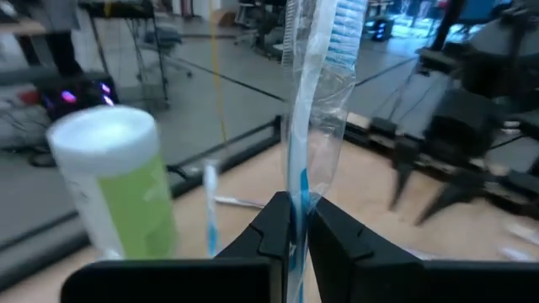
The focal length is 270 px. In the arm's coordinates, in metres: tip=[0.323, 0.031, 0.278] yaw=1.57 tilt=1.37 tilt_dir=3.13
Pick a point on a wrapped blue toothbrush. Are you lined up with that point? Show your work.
Wrapped blue toothbrush: pixel (305, 126)
Where the gripper would land, going straight down: (296, 201)
Gap right in the image ≈ -0.001 m
Gap up in the image ≈ 0.004 m
Image right, in the arm's axes = (cos(yaw), sin(yaw)) = (cos(1.57), sin(1.57)) = (0.001, 1.000)
Image up, in the arm's axes = (-sin(yaw), cos(yaw)) = (-1.000, 0.001)
Move = gap right × image right + gap up × image up = -0.001 × (0.001, 1.000) + 0.004 × (-1.000, 0.001) = (-0.004, -0.001) m
New position = tip + move = (0.323, 0.031) + (-0.004, -0.001) = (0.319, 0.030) m
Distance to move = √((-0.004)² + (-0.001)²) = 0.004 m
Lined up (within 0.02 m)? 0.004 < 0.02, so yes
